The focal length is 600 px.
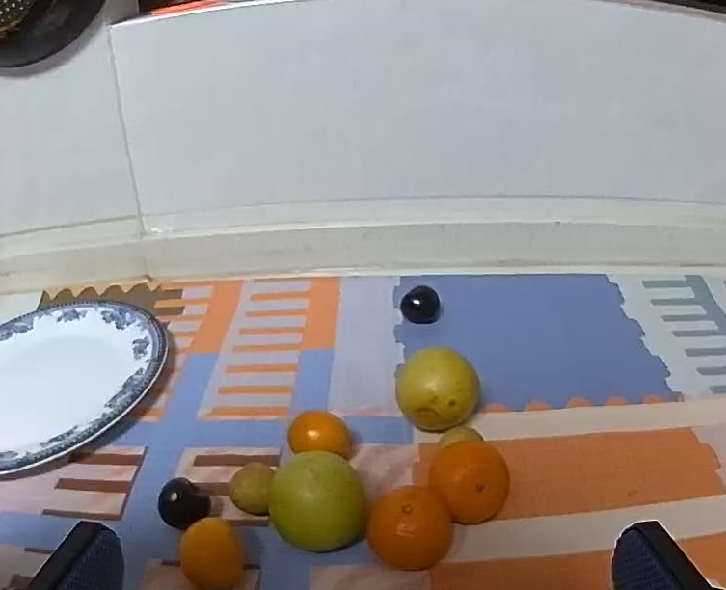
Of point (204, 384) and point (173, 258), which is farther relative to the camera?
point (173, 258)

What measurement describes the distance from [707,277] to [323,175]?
37.4cm

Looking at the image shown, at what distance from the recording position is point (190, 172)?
20.62 inches

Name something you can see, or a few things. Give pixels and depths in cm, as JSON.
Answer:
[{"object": "green citrus", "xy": [317, 500], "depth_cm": 26.3}, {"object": "yellow fruit", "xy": [436, 388], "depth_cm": 33.2}, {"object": "dark plum", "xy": [182, 503], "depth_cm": 28.3}, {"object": "blue-rimmed white plate", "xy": [40, 388], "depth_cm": 40.7}]

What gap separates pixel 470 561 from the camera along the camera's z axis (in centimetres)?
26.5

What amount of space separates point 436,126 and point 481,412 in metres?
0.259

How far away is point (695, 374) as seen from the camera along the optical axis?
0.382 metres

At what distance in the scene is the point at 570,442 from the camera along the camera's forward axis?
33.4 cm

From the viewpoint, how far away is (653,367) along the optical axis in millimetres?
393

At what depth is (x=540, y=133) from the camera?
500 mm

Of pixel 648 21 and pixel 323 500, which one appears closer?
pixel 323 500

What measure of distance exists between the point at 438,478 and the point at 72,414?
0.852ft

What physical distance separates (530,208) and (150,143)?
0.354 m

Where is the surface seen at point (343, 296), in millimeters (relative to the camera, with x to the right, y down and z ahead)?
(-16, 1, 500)

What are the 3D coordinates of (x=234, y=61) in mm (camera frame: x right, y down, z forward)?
(-109, -202, 475)

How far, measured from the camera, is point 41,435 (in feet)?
1.171

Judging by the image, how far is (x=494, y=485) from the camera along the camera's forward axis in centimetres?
27.5

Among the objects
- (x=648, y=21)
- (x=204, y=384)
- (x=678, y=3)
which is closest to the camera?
(x=204, y=384)
